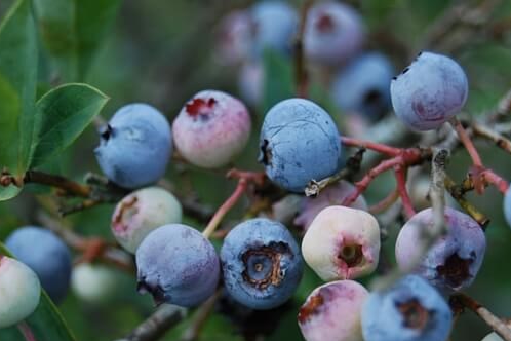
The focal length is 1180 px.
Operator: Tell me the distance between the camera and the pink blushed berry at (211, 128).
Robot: around 16.0cm
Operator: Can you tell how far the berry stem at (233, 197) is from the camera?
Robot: around 15.5cm
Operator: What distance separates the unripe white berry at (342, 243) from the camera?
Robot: around 14.1cm
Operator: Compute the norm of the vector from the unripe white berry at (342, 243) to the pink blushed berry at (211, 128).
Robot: around 2.9cm
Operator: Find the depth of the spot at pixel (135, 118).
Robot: around 15.9cm
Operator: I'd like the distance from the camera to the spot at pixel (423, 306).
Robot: around 13.0cm
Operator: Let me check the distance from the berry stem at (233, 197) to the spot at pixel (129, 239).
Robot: around 1.6cm
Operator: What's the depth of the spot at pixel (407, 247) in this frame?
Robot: around 13.8cm
